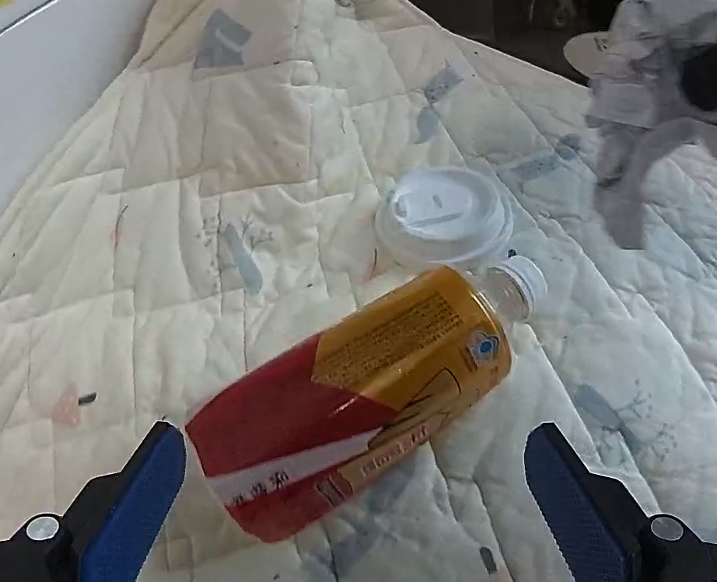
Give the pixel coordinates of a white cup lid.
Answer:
[444, 217]

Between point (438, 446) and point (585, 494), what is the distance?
0.486ft

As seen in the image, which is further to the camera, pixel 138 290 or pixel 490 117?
pixel 490 117

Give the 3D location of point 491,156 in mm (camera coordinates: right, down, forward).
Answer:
(102, -104, 349)

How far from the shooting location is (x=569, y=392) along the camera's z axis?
22.5 centimetres

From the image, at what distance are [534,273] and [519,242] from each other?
69 millimetres

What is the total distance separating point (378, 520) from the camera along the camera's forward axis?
0.204m

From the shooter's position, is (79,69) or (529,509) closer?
(529,509)

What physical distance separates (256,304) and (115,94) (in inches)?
6.93

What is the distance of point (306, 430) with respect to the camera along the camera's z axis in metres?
0.172

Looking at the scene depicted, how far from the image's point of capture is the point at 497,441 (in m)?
0.217

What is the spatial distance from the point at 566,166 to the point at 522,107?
7.5 cm

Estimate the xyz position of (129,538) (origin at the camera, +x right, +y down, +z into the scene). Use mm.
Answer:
(-44, 48, 76)

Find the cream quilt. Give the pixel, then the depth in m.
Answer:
[166,232], 0.293 m

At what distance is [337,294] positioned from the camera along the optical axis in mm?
298

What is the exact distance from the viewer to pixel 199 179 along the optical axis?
0.299 m

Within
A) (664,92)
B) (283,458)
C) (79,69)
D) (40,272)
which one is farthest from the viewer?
(79,69)

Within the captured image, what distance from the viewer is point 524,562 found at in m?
0.177

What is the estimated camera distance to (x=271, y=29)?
0.897 ft
